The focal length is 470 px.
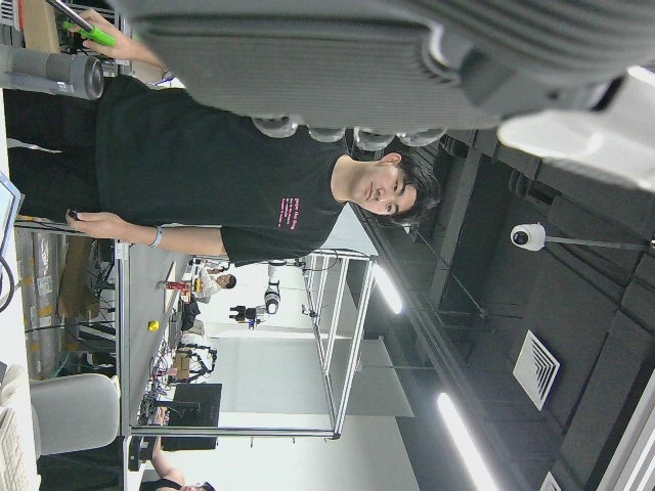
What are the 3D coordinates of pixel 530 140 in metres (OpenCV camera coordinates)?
(0.047, -0.024, 0.110)

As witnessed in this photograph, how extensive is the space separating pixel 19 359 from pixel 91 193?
0.432m

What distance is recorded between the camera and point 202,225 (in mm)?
1299

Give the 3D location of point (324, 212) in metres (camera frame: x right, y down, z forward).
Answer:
(-0.012, -0.086, 1.297)

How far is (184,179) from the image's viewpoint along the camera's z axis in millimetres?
1178

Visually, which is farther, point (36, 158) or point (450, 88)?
point (36, 158)

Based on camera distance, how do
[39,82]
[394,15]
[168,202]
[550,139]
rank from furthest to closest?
[168,202] > [39,82] > [550,139] > [394,15]

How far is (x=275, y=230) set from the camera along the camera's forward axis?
1317 millimetres

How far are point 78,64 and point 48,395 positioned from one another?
3.208 ft

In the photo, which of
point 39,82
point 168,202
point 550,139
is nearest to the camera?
point 550,139

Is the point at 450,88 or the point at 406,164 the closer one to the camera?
the point at 450,88

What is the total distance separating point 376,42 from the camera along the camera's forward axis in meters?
0.084

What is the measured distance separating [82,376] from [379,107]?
1519 millimetres

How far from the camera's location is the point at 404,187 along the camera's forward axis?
1236mm

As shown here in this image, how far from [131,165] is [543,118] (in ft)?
3.933

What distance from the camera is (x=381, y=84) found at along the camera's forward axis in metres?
0.099

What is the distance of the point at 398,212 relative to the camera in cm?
127.3

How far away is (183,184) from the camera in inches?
46.51

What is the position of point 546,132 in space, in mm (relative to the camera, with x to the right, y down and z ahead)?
(48, -25, 105)

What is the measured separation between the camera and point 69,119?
1164mm

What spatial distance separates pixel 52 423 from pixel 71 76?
1027 millimetres

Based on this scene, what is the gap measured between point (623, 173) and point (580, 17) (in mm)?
52

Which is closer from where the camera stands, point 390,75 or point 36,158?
point 390,75
